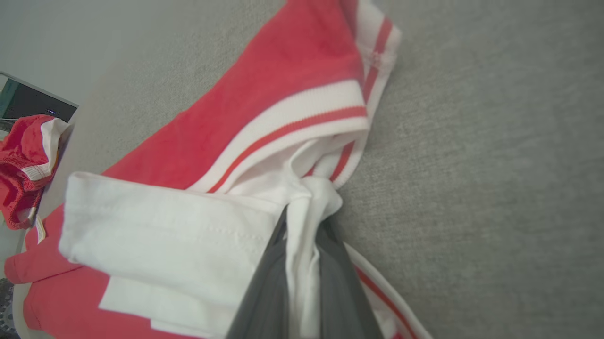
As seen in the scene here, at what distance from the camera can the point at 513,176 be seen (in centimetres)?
6.3

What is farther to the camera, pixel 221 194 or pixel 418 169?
pixel 221 194

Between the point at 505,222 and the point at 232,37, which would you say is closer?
the point at 505,222

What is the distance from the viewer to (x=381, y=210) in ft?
0.255

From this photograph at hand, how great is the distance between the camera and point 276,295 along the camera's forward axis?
62 mm

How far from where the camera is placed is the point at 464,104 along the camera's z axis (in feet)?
0.239

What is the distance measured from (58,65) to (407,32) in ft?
3.518

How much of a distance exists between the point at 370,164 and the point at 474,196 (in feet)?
0.106

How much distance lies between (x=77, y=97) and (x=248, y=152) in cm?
110.9

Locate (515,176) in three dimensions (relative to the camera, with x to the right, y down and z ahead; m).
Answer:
(0.059, -0.003, 0.062)

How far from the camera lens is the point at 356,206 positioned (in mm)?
82

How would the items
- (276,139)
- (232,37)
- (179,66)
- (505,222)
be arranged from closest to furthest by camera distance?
(505,222) < (276,139) < (232,37) < (179,66)

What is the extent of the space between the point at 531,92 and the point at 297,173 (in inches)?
2.96

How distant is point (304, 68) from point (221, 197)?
60mm

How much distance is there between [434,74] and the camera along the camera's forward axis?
80mm

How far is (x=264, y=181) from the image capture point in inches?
3.76

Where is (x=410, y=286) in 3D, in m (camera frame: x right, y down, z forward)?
(0.032, 0.029, 0.069)

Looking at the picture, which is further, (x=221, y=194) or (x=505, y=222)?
(x=221, y=194)

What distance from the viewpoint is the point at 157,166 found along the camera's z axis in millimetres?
139

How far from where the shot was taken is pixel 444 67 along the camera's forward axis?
0.258ft

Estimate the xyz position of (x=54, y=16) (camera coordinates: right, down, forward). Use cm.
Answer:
(-64.2, -45.1, 55.8)

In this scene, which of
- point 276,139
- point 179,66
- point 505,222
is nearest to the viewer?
point 505,222

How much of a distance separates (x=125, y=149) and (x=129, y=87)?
0.295ft
